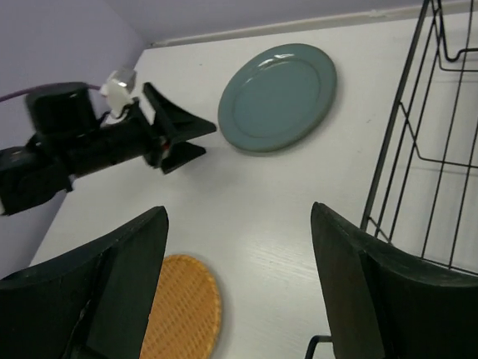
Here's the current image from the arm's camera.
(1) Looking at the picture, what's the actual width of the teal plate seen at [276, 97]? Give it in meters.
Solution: 0.217
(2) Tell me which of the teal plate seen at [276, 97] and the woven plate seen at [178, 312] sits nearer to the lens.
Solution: woven plate
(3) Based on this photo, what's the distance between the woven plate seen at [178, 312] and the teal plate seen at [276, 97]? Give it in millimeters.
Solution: 373
